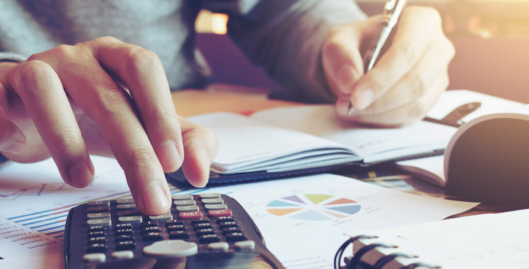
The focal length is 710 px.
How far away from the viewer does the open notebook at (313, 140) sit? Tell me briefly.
Looking through the camera, the open notebook at (313, 140) is about 26.1 inches away.
